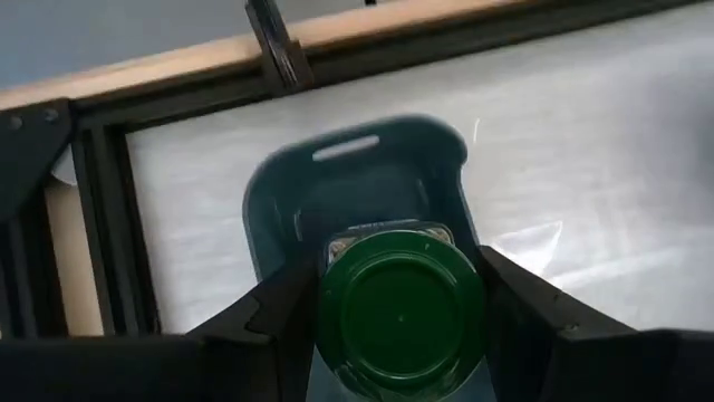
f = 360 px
Prompt: Quick one: depth of the green lid at pixel x=403, y=322?
Response: 79 mm or so.

Prompt: What's the distance to the tray at pixel x=334, y=183 from the camera position?
Response: 203 mm from the camera.

Prompt: Between the spot at pixel x=360, y=371 and the spot at pixel x=252, y=67, which is nearer the lens?
Response: Looks like the spot at pixel x=360, y=371.

Prompt: Please give distance of the green lid at pixel x=403, y=322 from the tray at pixel x=334, y=183.
Response: Just about 132 mm.

Prompt: The spot at pixel x=497, y=124 closer than 100 mm to the lens?
Response: no

